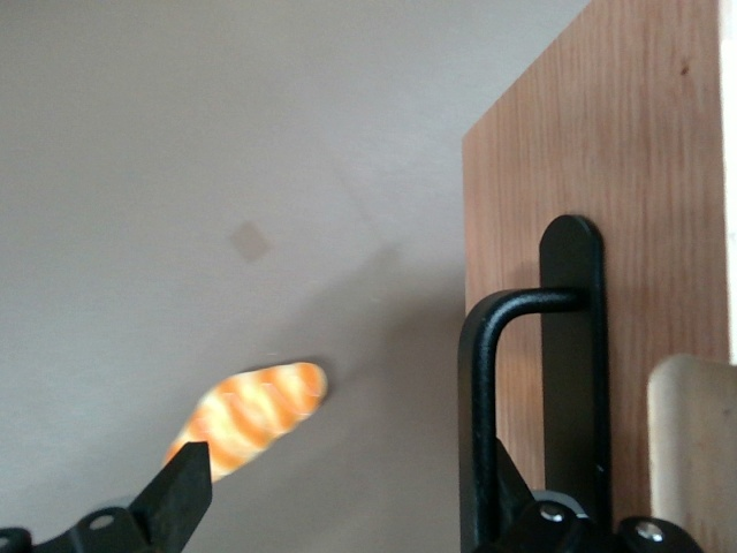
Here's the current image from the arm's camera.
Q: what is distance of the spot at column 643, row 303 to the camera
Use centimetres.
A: 12.0 cm
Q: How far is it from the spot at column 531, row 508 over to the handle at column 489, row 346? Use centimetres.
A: 4.2 cm
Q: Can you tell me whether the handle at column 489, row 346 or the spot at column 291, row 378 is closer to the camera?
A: the handle at column 489, row 346
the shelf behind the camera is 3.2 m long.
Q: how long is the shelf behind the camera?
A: it's 3.2 m long.
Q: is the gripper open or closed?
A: it's open, with its two black fingers spread apart.
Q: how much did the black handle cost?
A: can't tell from the photo
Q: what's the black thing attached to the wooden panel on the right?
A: a handle
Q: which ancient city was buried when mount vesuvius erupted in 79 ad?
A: pompeii was buried by that eruption.
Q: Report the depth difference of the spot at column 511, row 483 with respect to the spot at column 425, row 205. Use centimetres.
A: -25.7 cm
